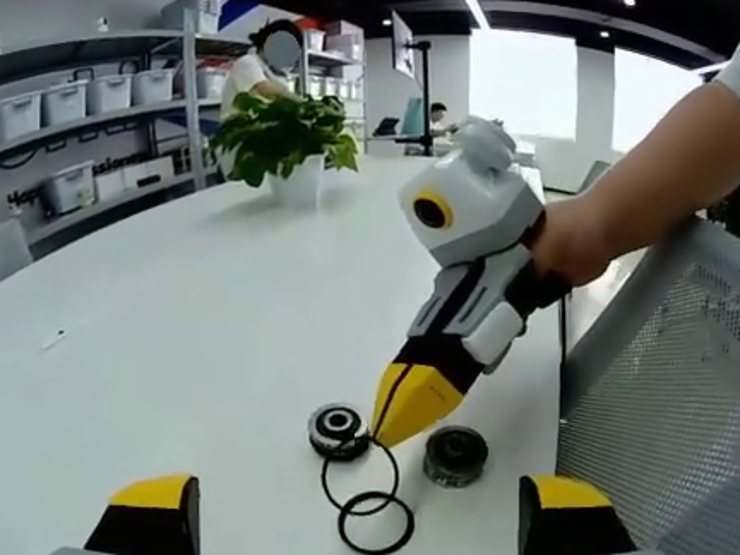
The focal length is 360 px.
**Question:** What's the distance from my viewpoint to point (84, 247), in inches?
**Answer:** Looks like 29.3 in.

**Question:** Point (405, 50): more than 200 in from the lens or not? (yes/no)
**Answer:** no

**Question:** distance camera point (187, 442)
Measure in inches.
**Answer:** The camera is 9.2 in from point (187, 442).

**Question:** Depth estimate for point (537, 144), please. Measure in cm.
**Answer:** It's 480.7 cm away.

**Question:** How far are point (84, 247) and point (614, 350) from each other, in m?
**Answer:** roughly 1.094 m

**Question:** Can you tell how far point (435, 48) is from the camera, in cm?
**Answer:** About 495.1 cm from the camera.

